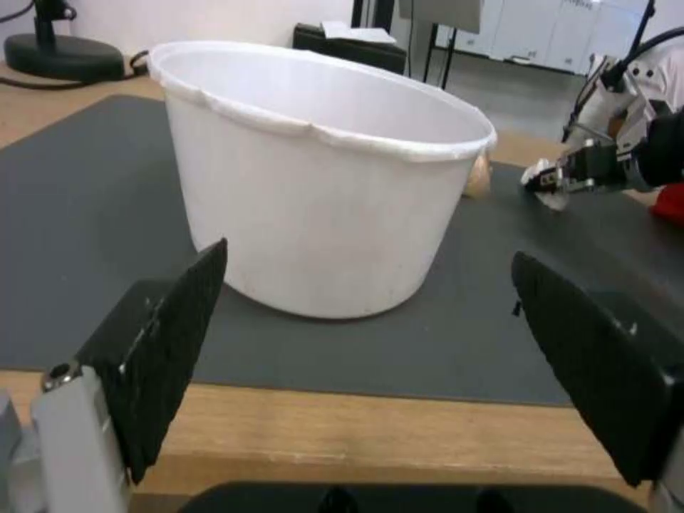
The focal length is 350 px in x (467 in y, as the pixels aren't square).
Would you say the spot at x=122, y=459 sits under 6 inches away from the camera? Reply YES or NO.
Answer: YES.
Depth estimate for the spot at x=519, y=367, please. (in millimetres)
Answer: About 215 millimetres.
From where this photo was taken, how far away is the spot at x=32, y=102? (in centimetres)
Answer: About 39.4 centimetres.
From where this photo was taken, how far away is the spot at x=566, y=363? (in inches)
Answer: About 3.8 inches.
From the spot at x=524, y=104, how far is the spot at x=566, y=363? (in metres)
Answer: About 3.475 metres.
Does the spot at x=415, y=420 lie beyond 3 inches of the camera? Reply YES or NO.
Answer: YES.
